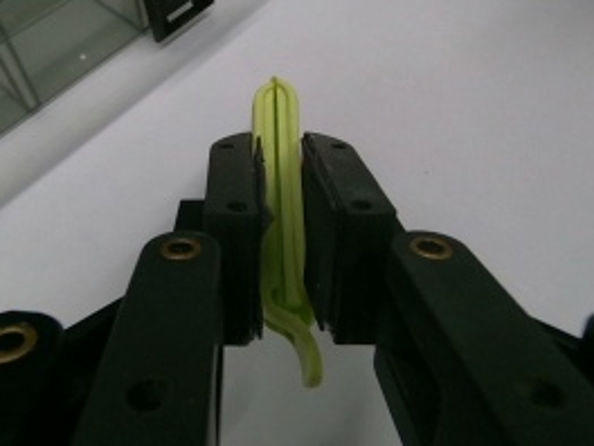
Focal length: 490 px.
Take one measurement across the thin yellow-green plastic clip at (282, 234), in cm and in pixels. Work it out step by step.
Physical size: about 5.3 cm
Edges: (269, 84), (293, 345)
Size in the image = sqrt((293 - 269)^2 + (345 - 84)^2) = 262 px
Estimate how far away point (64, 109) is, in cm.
15.9
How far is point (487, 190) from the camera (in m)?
0.146
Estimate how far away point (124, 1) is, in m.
0.155
